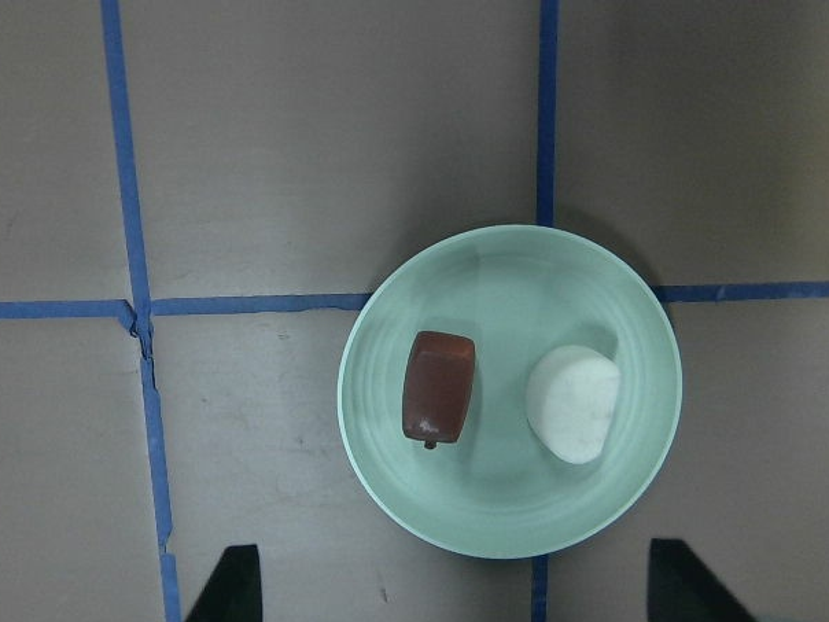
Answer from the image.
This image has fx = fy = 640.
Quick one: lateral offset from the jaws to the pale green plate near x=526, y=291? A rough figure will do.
right 60 mm
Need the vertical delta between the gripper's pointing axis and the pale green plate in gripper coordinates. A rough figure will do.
up 56 mm
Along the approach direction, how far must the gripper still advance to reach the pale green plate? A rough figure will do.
222 mm
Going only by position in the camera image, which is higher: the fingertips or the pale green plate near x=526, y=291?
the pale green plate near x=526, y=291
